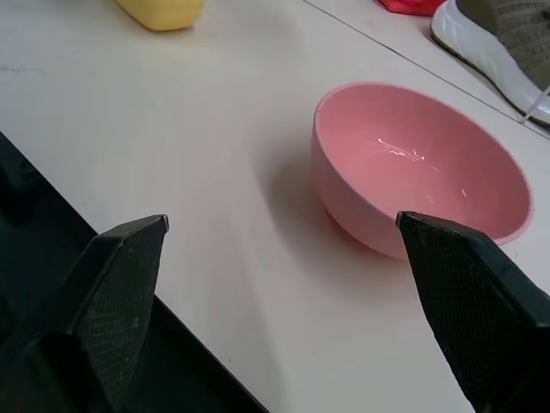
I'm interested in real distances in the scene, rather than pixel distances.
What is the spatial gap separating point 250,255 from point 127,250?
4.52 inches

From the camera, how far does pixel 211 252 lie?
0.595 feet

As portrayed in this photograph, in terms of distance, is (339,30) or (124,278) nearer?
(124,278)

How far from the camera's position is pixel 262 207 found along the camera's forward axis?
20.9cm

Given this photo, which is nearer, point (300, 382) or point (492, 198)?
point (300, 382)

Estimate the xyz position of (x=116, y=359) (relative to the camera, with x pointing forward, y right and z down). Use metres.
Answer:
(0.066, -0.030, 0.030)

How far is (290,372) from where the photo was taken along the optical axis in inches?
5.97

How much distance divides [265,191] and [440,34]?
0.42 metres

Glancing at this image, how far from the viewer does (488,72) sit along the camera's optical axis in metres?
0.43

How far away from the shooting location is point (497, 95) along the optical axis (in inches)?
16.67

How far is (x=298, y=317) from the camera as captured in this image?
0.17m

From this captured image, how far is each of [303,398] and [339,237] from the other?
9.3cm

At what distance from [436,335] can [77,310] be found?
0.253 ft

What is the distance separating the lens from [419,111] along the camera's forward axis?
0.797 ft

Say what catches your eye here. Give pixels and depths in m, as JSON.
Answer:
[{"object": "bowl", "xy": [421, 168], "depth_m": 0.253}]

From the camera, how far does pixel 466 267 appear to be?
0.07 meters

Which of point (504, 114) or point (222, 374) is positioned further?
point (504, 114)

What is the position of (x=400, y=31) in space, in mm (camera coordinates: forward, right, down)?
(488, 187, -252)
